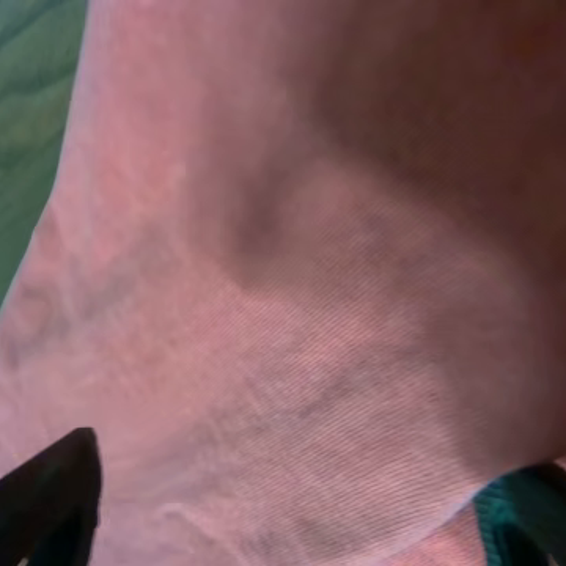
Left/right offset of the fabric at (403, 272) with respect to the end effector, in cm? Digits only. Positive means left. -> -2.4
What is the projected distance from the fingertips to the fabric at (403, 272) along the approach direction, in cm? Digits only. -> 2.0
